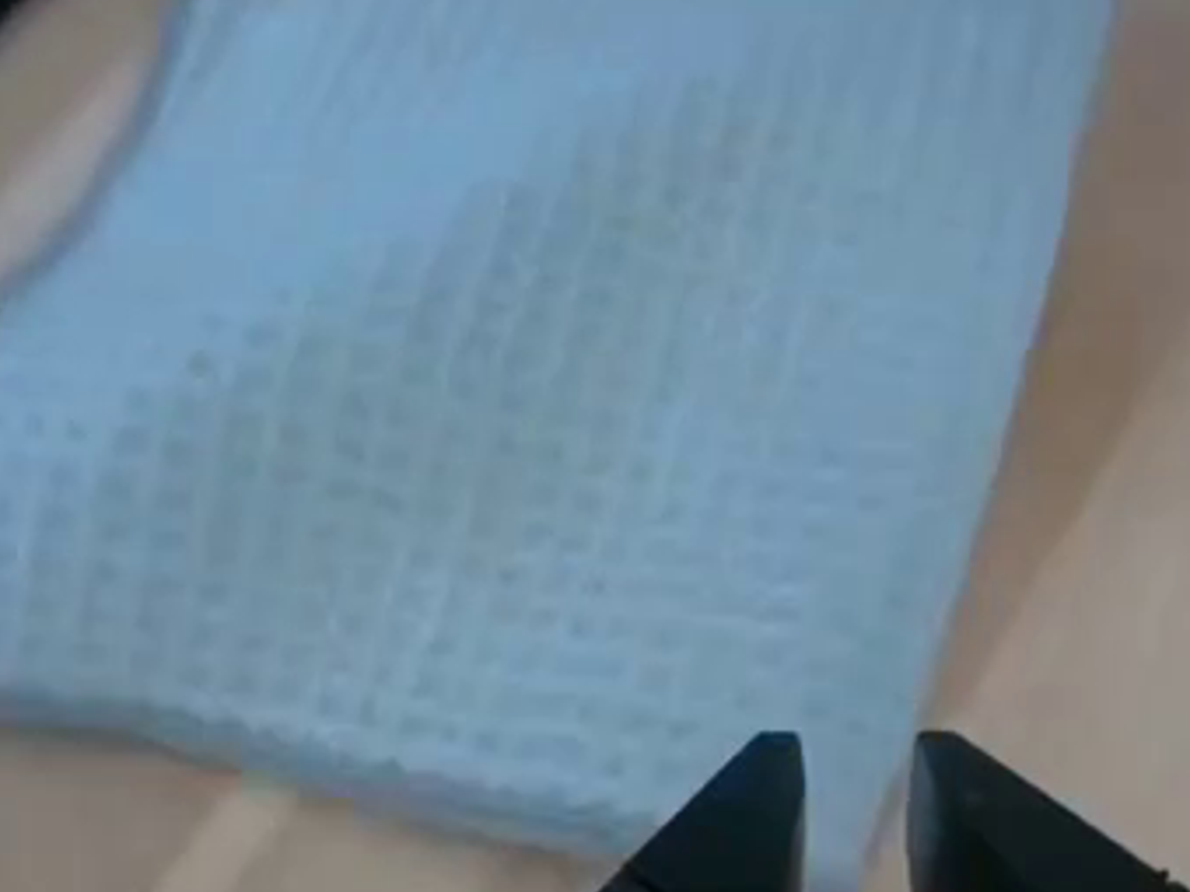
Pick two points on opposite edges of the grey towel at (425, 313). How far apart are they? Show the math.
Actual span ≈ 18.0 cm
Edges: (69, 234), (1002, 441)
Span in pixels = √((1002 - 69)² + (441 - 234)²) = 956 px
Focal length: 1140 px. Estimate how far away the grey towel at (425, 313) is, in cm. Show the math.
Depth = focal length · actual span / span in pixels = 1140 · 18.0 / 956 = 21.5 cm
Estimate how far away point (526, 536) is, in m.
0.19
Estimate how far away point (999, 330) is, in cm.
20.1
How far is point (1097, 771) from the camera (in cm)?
18.4
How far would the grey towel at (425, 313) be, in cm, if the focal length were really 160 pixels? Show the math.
Depth = focal length · actual span / span in pixels = 160 · 18.0 / 956 = 3.0 cm
